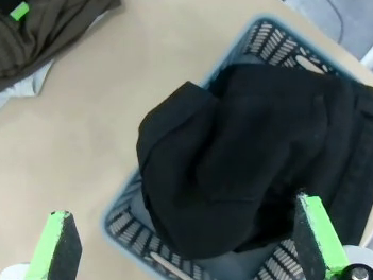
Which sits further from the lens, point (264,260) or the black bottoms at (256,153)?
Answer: point (264,260)
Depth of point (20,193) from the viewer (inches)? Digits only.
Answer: 20.3
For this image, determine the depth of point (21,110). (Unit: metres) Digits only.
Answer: 0.519
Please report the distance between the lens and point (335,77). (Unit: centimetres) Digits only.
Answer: 39.2
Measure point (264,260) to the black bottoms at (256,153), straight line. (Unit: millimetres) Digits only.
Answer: 234
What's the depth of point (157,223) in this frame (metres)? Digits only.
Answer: 0.387
